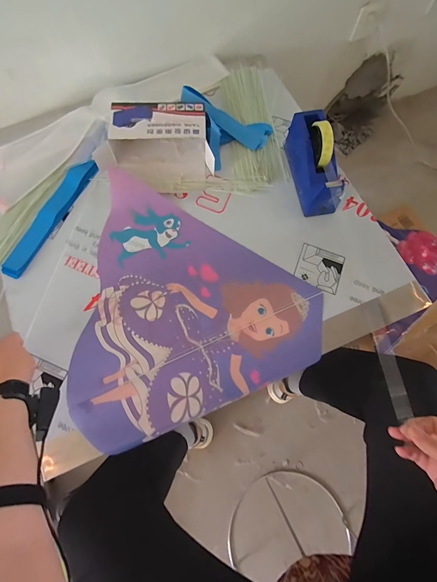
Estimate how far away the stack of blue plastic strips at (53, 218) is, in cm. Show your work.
Edges: (91, 160), (8, 276)
Physical size ≈ 31.3 cm
Apparent size = sqrt((91 - 8)^2 + (276 - 160)^2) = 143 px
Focal length ≈ 290 px
Distance = focal length * physical size / apparent size = 290 * 31.3 / 143 = 63.5 cm
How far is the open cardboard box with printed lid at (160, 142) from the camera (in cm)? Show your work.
Edges: (93, 156), (213, 157)
Physical size ≈ 27.2 cm
Apparent size = sqrt((213 - 93)^2 + (157 - 156)^2) = 120 px
Distance = focal length * physical size / apparent size = 290 * 27.2 / 120 = 65.7 cm
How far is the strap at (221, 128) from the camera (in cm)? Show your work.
Edges: (182, 87), (221, 168)
Physical size ≈ 21.7 cm
Apparent size = sqrt((221 - 182)^2 + (168 - 87)^2) = 90 px
Distance = focal length * physical size / apparent size = 290 * 21.7 / 90 = 69.9 cm
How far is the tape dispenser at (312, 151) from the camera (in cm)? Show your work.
Edges: (302, 112), (325, 215)
Physical size ≈ 22.6 cm
Apparent size = sqrt((325 - 302)^2 + (215 - 112)^2) = 106 px
Distance = focal length * physical size / apparent size = 290 * 22.6 / 106 = 61.8 cm
